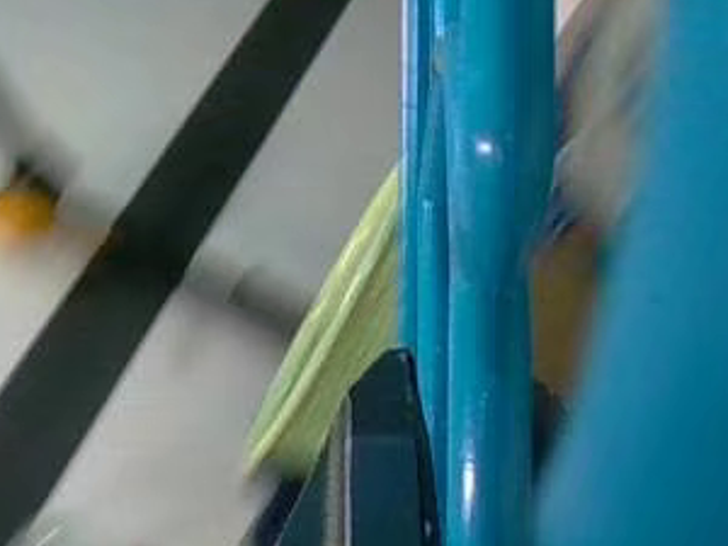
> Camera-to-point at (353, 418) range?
8.7 centimeters.
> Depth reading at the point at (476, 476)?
6.8 centimeters.
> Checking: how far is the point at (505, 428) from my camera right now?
6.8 centimeters.
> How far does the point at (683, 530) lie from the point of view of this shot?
5.9 centimeters.
